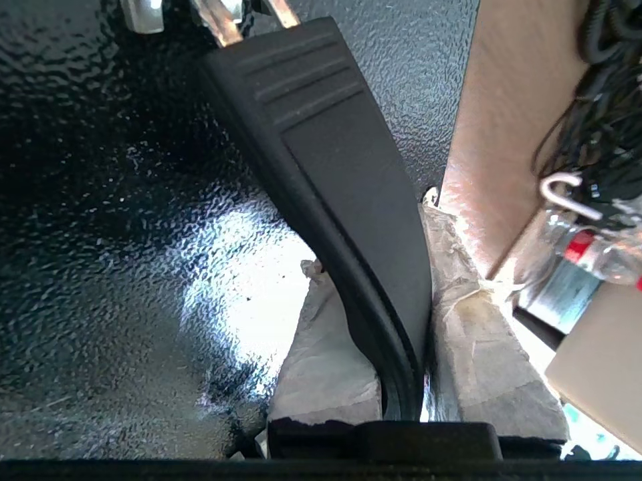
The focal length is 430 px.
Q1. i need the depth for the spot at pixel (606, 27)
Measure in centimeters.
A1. 56.5 centimeters

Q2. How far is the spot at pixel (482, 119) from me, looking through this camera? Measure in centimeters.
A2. 54.6 centimeters

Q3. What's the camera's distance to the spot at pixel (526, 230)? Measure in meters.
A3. 0.835 meters

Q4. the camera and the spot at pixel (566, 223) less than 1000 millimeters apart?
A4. yep

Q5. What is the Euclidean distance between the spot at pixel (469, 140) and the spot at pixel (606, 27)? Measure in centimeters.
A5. 26.2 centimeters

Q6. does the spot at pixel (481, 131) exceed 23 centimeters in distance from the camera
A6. yep

